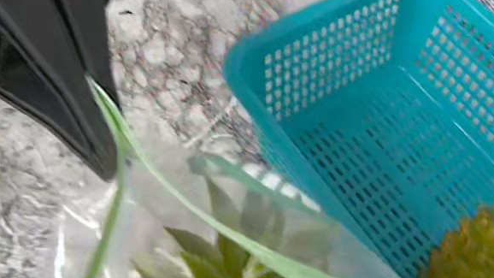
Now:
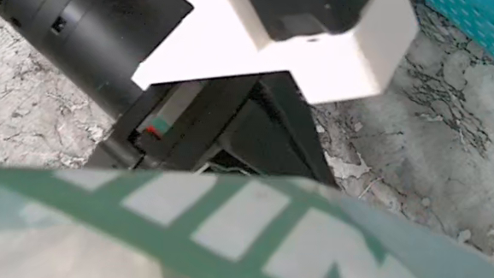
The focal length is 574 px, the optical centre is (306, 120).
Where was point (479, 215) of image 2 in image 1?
out of view
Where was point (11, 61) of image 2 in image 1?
out of view
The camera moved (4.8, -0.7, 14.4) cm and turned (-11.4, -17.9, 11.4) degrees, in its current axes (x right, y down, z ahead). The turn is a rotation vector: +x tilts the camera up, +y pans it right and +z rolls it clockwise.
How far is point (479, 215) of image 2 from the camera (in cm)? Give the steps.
In image 1: out of view, so can't triangulate
Depth by eye ≈ 32.2 cm
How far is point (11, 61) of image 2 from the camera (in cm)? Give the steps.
In image 1: out of view, so can't triangulate
Depth by eye ≈ 43.9 cm
